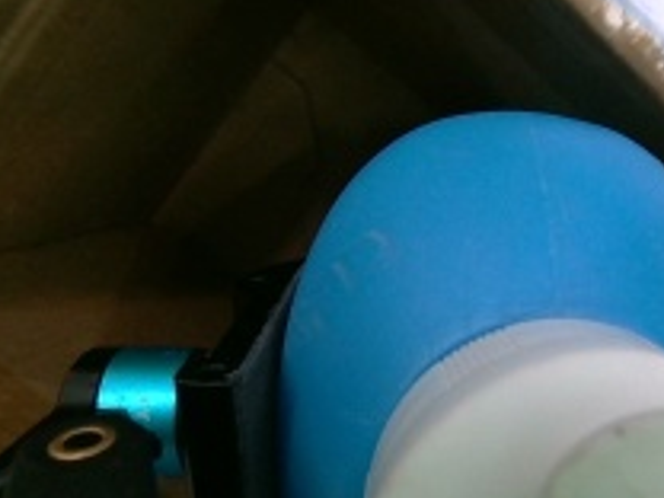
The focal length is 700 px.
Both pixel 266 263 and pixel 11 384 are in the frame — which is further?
pixel 266 263

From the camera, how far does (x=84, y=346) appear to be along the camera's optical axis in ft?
0.480

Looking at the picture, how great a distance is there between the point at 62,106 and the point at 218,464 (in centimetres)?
8.1

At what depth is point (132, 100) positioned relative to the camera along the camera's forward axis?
0.163 meters

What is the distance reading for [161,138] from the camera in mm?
202

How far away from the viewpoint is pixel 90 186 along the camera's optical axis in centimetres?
17.6

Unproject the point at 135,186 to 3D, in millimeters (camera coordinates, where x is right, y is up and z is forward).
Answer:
(-55, 17, 211)

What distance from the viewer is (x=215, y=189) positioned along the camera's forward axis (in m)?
0.252

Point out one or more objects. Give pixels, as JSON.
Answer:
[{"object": "blue bottle", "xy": [509, 298]}]

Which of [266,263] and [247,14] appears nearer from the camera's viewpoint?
[247,14]

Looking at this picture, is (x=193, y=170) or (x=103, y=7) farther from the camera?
(x=193, y=170)

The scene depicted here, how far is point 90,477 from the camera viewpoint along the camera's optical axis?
0.068 metres

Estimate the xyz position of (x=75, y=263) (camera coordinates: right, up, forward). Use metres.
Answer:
(-0.061, -0.004, 0.179)

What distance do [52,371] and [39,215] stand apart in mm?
43

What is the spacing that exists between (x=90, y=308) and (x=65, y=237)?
0.100ft

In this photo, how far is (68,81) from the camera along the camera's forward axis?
0.129 metres

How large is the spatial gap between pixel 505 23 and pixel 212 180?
16.1 centimetres

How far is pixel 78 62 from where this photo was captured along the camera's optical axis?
0.127 metres
